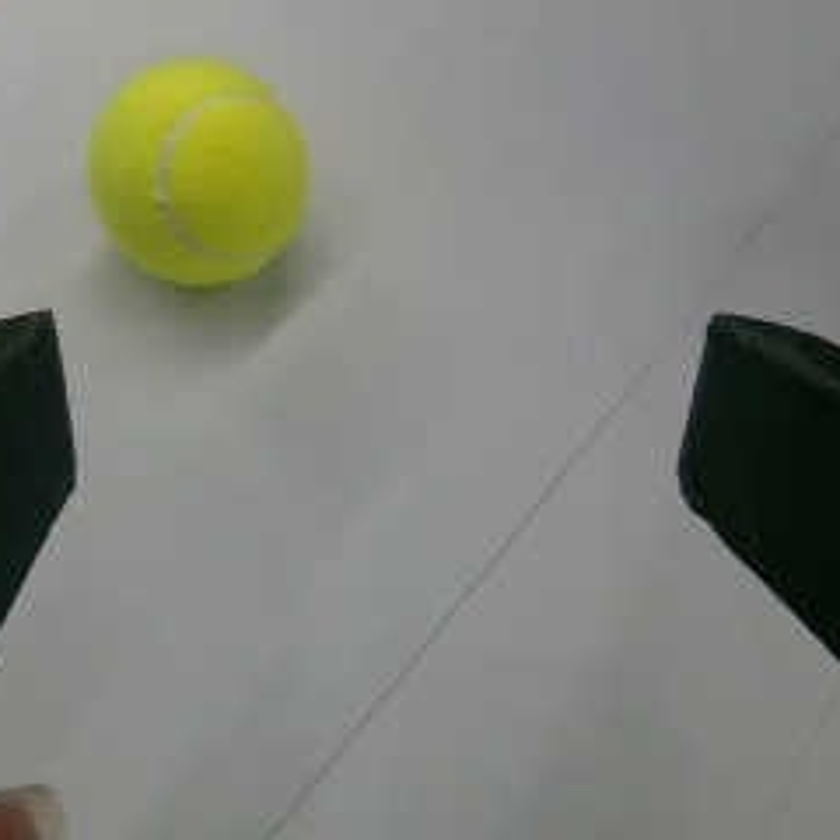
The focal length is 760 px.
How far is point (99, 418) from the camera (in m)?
0.226
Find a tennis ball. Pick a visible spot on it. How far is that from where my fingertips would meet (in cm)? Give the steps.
Where the fingertips would meet: at (362, 387), depth ≈ 10.8 cm
Tennis ball: at (197, 159), depth ≈ 20.4 cm
Forward = object depth − fingertip depth = 20.4 − 10.8 = 9.6 cm
Right of the fingertips ≈ -4.0 cm
Down from the fingertips ≈ -6.6 cm
Total distance = √(forward² + right² + down²) = √(9.6² + (-4.0)² + (-6.6)²) = 12.3 cm
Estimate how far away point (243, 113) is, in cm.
20.9
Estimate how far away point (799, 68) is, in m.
0.348
